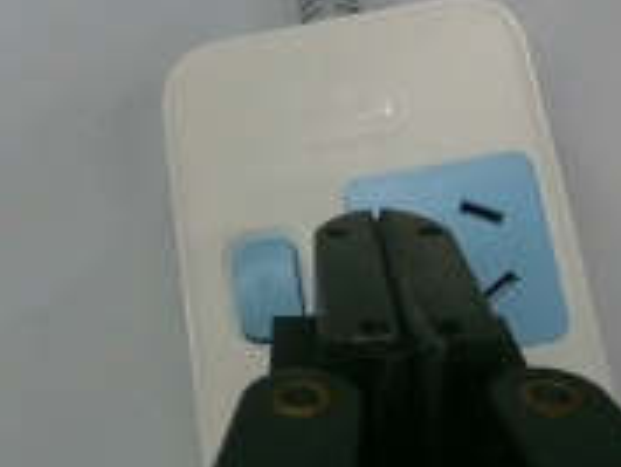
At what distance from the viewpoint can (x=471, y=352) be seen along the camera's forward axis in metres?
0.08

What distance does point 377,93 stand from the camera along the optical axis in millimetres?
145

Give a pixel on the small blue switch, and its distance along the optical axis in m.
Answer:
(264, 286), 0.139 m

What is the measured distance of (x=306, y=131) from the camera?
0.14 metres

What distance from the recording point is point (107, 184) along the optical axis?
0.18 metres

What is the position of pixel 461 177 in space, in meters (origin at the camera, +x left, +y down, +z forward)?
(-0.028, -0.010, 0.139)

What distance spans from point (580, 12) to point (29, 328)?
0.15m

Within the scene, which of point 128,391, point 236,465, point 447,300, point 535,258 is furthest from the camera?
point 128,391

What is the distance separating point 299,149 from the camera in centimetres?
14.4

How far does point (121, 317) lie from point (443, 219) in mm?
77

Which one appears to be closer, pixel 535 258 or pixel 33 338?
pixel 535 258

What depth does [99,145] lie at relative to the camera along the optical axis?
0.18 meters

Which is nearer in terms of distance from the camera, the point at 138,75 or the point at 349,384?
the point at 349,384

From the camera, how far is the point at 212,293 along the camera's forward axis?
0.14m

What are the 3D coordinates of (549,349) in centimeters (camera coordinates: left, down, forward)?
(-4.1, 2.0, 13.1)

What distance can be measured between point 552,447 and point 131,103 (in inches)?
5.60

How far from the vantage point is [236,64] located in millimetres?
149

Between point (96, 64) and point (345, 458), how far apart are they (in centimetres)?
14.6
